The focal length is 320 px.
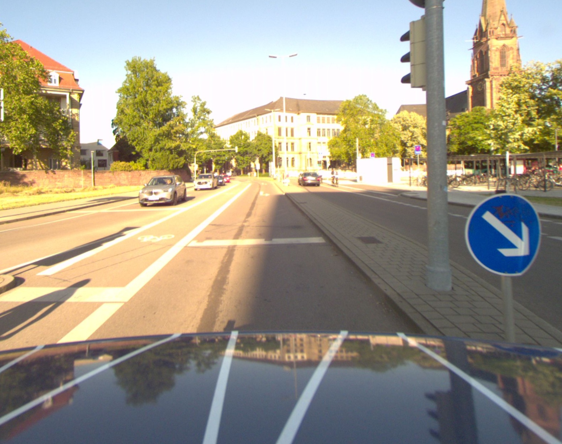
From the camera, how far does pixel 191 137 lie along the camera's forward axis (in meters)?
54.8

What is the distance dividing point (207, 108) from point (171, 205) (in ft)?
136

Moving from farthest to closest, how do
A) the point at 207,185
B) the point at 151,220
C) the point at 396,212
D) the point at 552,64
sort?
the point at 552,64, the point at 207,185, the point at 396,212, the point at 151,220

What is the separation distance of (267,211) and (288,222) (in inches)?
122

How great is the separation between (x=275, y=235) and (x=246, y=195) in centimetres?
1622

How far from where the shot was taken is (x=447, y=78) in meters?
3.35

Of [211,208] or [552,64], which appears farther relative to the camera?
[552,64]

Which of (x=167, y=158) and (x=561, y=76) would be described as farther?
(x=561, y=76)

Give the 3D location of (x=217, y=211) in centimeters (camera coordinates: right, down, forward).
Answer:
(-287, -46, 1408)

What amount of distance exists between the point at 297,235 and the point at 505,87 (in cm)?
7003

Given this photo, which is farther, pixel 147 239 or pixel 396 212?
pixel 396 212

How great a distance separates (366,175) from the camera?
3897 cm

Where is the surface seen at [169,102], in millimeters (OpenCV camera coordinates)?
(-19107, -20101, 50613)

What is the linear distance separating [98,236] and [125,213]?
19.5 ft

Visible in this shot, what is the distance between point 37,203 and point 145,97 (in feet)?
127

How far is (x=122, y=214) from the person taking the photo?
1428cm

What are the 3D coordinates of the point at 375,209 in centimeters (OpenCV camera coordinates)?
(376, -60, 1405)

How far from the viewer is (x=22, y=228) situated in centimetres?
1070

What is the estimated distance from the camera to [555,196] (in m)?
21.4

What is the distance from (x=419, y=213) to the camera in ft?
41.6

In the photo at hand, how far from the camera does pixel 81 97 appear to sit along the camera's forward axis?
48173 millimetres

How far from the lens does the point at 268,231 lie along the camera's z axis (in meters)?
9.18

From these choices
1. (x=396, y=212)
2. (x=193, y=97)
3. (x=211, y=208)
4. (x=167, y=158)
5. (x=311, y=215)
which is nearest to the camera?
(x=311, y=215)
